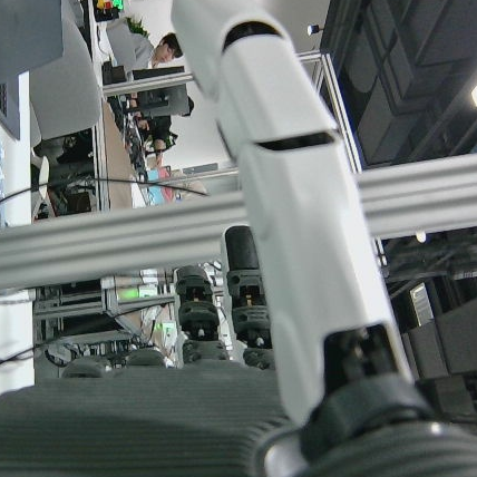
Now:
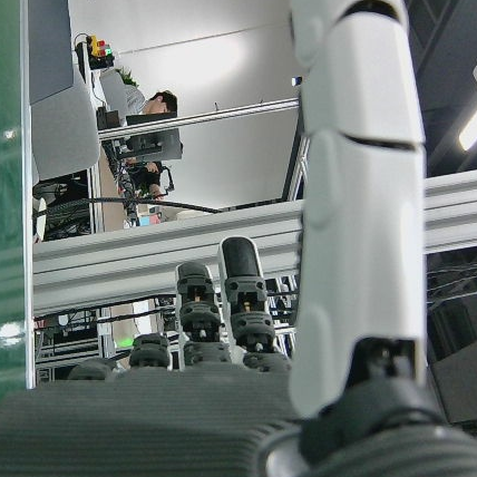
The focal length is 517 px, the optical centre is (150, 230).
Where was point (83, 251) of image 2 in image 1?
[51, 236]
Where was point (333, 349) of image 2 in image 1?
on the gripper
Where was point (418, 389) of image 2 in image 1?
on the gripper
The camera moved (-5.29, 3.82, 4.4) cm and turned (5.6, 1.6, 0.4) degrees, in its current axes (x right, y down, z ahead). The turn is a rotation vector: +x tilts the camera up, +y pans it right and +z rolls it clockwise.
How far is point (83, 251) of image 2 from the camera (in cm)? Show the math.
Match in image 1: (51, 236)
Lens distortion: small
Corrected for the turn = (51, 236) rotated by (-5.6, -1.6, -0.4) degrees = (36, 288)
Shift in x = 36 - 83 = -47 px
Pixels from centre = 36 - 150 = -114 px
Depth = (focal length · move right - pixels from centre · move ahead) / shift = (517 · (-5.29) - (-114) · 4.4) / (-47) = (-2734.93 - (-501.6)) / (-47) = -2233.33 / (-47) = 47.5 cm
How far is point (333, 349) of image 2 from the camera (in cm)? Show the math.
Match in image 1: it moves with the camera, so can't triangulate
Depth by eye ≈ 6.5 cm
